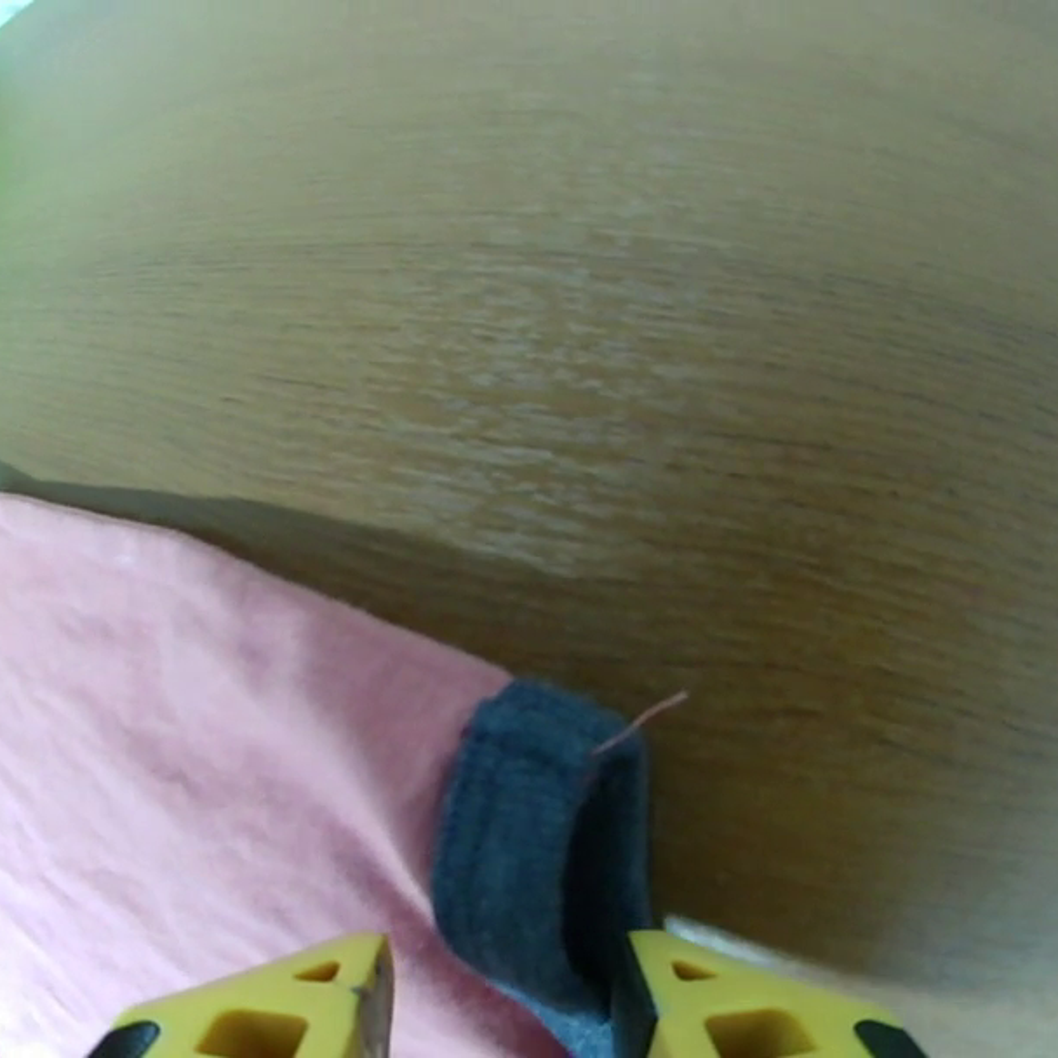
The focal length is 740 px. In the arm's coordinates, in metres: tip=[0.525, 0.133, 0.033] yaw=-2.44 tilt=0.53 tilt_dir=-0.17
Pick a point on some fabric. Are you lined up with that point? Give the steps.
Fabric: at (147, 770)
Where the gripper would land: (537, 943)
Gap right in the picture ≈ -0.095 m
Gap up in the picture ≈ 0.005 m
Picture right, in the arm's axes = (cos(yaw), sin(yaw)) = (cos(-2.44), sin(-2.44)) = (-0.764, -0.645)
Picture up, in the arm's axes = (-sin(yaw), cos(yaw)) = (0.645, -0.764)
Move = gap right × picture right + gap up × picture up = -0.095 × (-0.764, -0.645) + 0.005 × (0.645, -0.764) = (0.076, 0.057) m
Target = tip + move = (0.525, 0.133) + (0.076, 0.057) = (0.601, 0.190) m
Length of the move = √(0.076² + 0.057²) = 0.095 m
Lined up (within 0.02 m)? 0.095 ≥ 0.02, so no
